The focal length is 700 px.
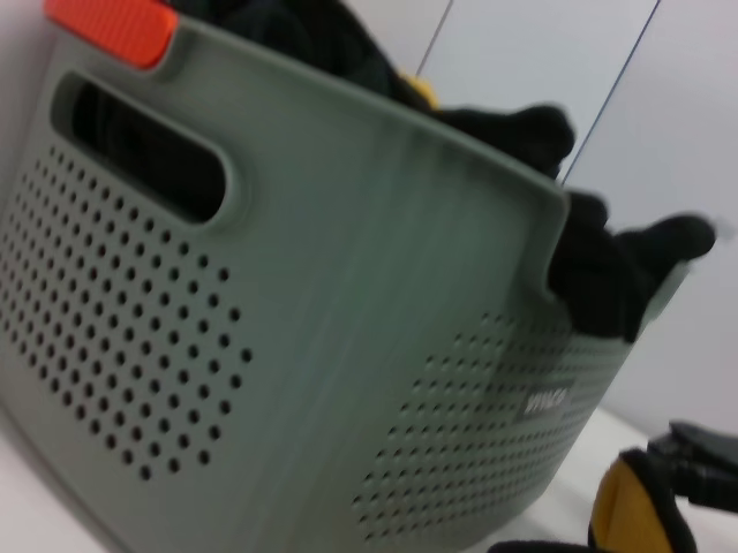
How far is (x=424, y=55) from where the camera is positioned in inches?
21.91

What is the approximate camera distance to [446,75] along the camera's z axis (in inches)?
22.65

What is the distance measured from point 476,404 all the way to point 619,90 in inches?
18.63

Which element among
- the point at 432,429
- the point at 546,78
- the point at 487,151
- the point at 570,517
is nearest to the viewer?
the point at 487,151

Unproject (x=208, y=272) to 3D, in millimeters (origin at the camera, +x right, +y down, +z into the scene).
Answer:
(-54, -3, 247)

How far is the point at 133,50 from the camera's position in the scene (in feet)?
0.80

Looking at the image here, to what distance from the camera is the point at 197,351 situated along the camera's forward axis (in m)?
0.26

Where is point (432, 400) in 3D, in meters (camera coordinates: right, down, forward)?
(0.027, 0.046, 0.267)

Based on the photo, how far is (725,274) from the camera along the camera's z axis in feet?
2.18

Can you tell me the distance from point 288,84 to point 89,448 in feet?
0.53

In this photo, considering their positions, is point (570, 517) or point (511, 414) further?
point (570, 517)

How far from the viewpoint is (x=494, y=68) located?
1.954 ft

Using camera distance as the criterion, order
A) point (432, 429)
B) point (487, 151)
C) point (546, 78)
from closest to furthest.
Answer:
point (487, 151) < point (432, 429) < point (546, 78)

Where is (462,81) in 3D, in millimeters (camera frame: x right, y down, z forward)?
(85, -166, 588)

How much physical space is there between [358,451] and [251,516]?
0.140ft

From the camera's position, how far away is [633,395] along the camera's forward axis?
2.323ft

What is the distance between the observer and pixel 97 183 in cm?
28.3

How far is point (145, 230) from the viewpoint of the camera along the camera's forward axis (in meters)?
0.27

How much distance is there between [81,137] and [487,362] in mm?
197

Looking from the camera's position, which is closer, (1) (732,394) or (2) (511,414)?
(2) (511,414)

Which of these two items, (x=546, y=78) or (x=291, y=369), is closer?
(x=291, y=369)

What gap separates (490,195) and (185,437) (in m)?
0.14
